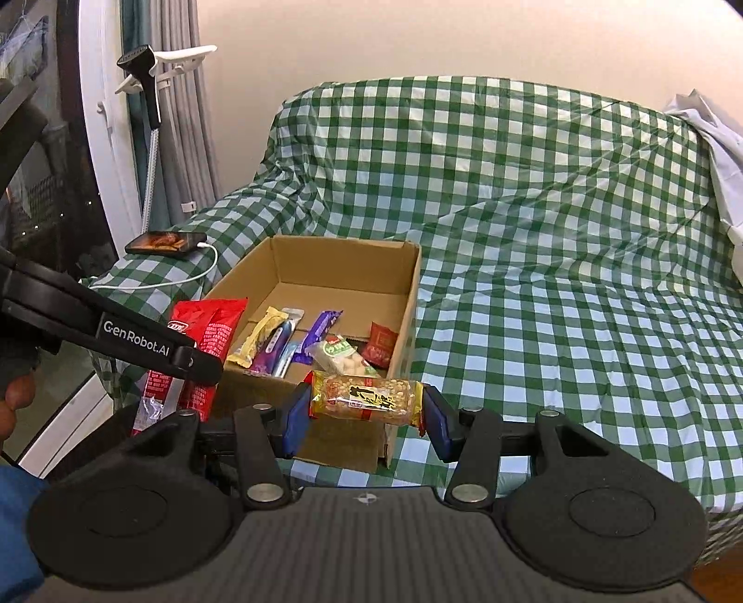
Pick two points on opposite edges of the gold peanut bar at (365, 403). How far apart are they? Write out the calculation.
True size ≈ 1.8 cm
Opposite edges: (364, 420), (368, 377)
Size in the image = √((368 − 364)² + (420 − 377)²) = 43 px
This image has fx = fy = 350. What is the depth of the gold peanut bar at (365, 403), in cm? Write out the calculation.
Distance = focal length × true size ÷ size in the image = 350 × 1.8 ÷ 43 = 14.7 cm
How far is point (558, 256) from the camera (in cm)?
67.3
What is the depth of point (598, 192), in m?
0.636
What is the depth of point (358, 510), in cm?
5.2
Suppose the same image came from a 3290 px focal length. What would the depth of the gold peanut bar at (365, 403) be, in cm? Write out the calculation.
Distance = focal length × true size ÷ size in the image = 3290 × 1.8 ÷ 43 = 137.7 cm
